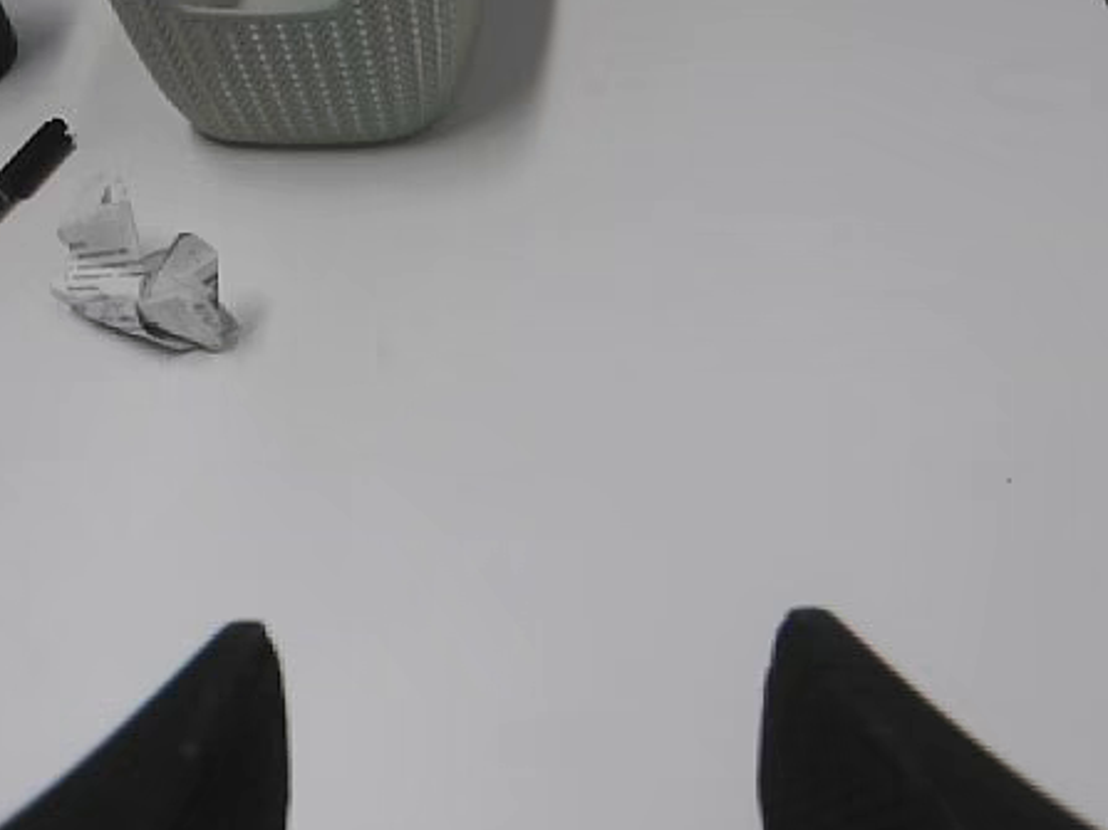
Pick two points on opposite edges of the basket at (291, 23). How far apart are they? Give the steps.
Physical span ≈ 14.0 cm
Edge pixels: (125, 24), (474, 24)
Span in pixels = 474 - 125 = 349 px
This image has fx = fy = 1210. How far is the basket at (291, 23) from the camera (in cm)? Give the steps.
Depth = focal length · physical span / span in pixels = 1210 · 14.0 / 349 = 48.5 cm
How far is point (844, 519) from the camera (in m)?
0.401
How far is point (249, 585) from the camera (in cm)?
40.1
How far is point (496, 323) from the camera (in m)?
0.465
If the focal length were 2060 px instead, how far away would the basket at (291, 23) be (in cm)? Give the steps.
Depth = focal length · physical span / span in pixels = 2060 · 14.0 / 349 = 82.6 cm
